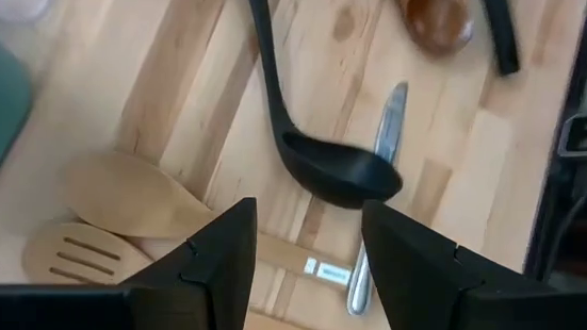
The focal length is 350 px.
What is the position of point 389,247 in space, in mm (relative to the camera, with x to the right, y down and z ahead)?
(23, 20, 86)

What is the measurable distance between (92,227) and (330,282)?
0.670ft

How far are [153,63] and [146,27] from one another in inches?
1.27

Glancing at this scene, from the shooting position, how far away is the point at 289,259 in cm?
30.2

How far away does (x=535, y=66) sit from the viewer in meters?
0.379

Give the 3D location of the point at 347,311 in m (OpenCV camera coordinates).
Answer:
(0.048, 0.131, 0.313)

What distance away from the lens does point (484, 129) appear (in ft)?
1.177

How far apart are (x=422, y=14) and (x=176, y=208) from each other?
28.7 centimetres

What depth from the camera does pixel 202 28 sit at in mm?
297

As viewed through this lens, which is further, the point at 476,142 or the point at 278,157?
the point at 476,142

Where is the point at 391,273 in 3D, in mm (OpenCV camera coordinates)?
(24, 27, 86)

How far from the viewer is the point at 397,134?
1.099 ft

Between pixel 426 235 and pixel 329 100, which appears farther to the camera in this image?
pixel 329 100

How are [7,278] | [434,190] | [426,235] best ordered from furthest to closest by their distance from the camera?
[434,190]
[7,278]
[426,235]

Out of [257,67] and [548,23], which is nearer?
[257,67]

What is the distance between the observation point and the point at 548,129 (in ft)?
1.239

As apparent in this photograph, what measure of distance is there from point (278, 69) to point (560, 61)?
1.043 ft

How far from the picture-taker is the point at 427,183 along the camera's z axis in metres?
0.340

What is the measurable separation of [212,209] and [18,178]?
15.1cm

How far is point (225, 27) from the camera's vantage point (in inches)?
11.88

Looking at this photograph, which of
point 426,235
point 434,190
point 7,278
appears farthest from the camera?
point 434,190

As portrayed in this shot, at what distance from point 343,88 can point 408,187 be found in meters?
0.113

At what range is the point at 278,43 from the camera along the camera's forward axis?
313 mm
